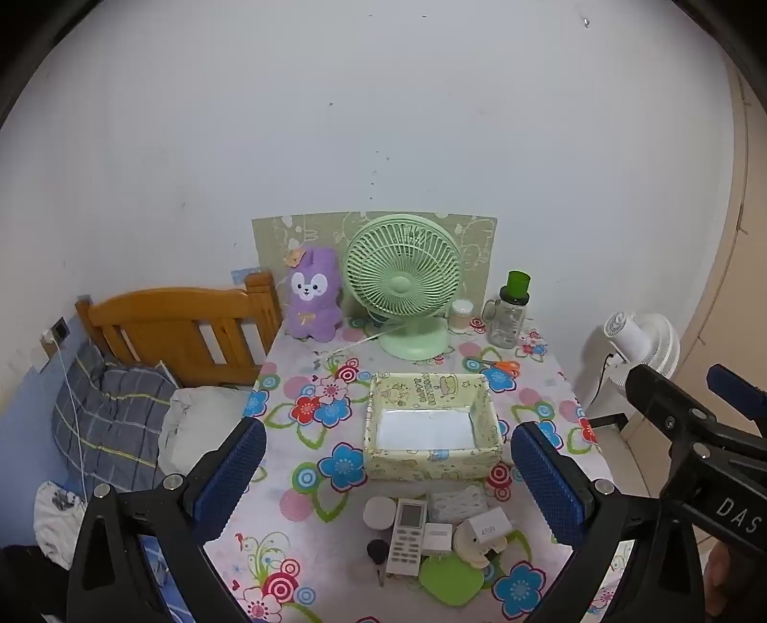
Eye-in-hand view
Judged by actual dimensions rather than image size, the smaller of the green fan and the white remote is the white remote.
Considering only the image's vertical axis, the way the white remote lies from the green fan is down.
depth from camera, the white remote vs the yellow patterned box @ (x=430, y=427): closer
Distance to the camera of the white remote, compared with the green fan: closer.
The way the yellow patterned box @ (x=430, y=427) must go, vertically in the frame, to land at the white remote is down.
